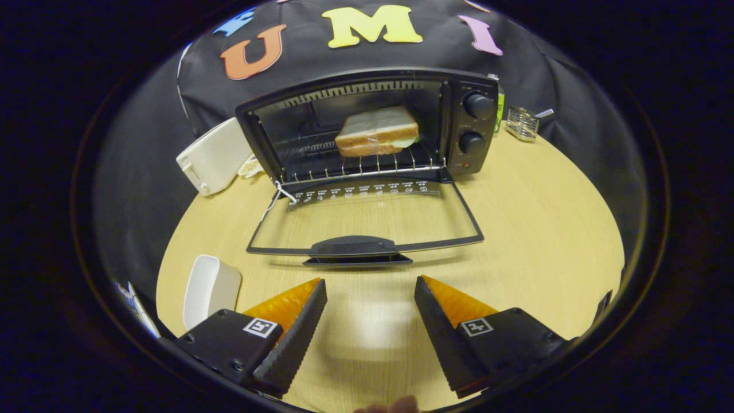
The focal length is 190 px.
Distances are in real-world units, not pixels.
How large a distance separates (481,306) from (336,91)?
0.261 m

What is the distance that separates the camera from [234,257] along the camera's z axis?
0.216 meters

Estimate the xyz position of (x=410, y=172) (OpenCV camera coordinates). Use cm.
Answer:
(5.4, -6.0, 25.3)

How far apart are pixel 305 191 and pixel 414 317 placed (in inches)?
9.87

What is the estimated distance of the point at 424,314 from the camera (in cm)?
11.1

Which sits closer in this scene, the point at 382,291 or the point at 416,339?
the point at 416,339

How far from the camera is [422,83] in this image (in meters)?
0.156

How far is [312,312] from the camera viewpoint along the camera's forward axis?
0.103 m

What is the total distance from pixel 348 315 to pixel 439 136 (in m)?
0.262

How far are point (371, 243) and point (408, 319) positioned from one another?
0.313 ft

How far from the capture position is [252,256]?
21.8cm

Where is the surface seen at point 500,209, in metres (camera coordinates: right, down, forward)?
(0.195, 0.000, 0.232)

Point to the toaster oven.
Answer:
(367, 126)

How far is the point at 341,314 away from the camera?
15.3 cm

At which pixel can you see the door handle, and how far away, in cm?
(352,246), 17.4 cm

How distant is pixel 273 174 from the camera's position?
0.252 m

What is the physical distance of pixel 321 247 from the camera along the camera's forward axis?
17.8 cm

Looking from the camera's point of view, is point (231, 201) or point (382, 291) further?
point (231, 201)

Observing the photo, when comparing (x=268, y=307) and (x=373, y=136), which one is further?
(x=373, y=136)
